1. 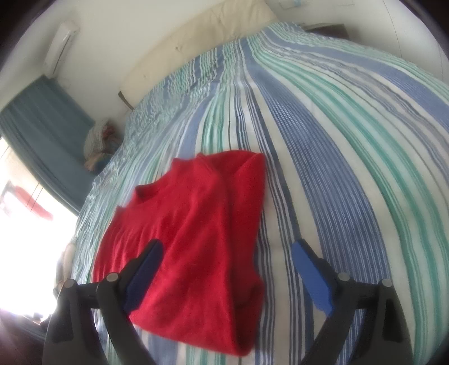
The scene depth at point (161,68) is 112.0 centimetres.
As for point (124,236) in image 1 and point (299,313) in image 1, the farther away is point (124,236) in image 1.
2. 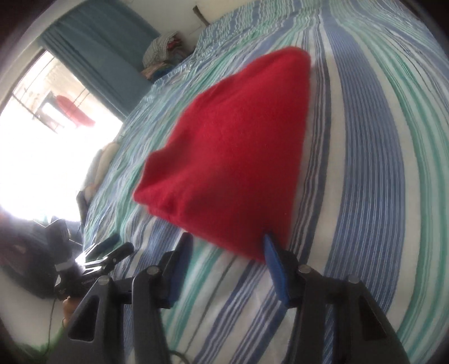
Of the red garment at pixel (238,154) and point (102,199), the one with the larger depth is point (102,199).
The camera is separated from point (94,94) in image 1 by 142.1 centimetres.
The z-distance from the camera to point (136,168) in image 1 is 50.1 centimetres.
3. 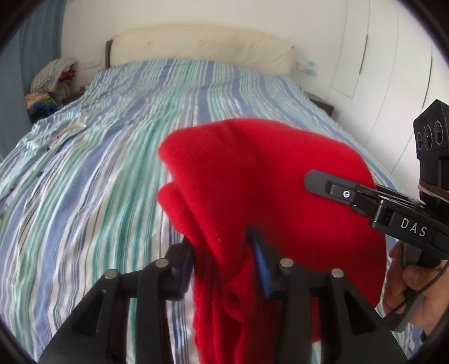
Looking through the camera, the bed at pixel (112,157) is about 35.7 centimetres away.
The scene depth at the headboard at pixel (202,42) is 100.0 centimetres.
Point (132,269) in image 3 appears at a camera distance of 19.1 centimetres.
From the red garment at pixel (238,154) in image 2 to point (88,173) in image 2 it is 78.8 centimetres.
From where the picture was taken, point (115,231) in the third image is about 22.4 centimetres away.
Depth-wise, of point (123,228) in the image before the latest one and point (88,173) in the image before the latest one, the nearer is point (123,228) in the image before the latest one.
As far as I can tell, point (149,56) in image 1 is 105.8 centimetres from the camera.
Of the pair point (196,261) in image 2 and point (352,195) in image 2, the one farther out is point (196,261) in image 2.
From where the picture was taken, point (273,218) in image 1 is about 14.9 centimetres away.
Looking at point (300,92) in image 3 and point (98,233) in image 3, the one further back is point (300,92) in image 3.
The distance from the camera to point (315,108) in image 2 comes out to 13.9 centimetres.
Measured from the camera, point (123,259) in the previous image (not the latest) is 21.1 centimetres away.
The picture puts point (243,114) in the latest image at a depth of 66.8 centimetres.
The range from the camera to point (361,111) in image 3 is 107.8 centimetres.
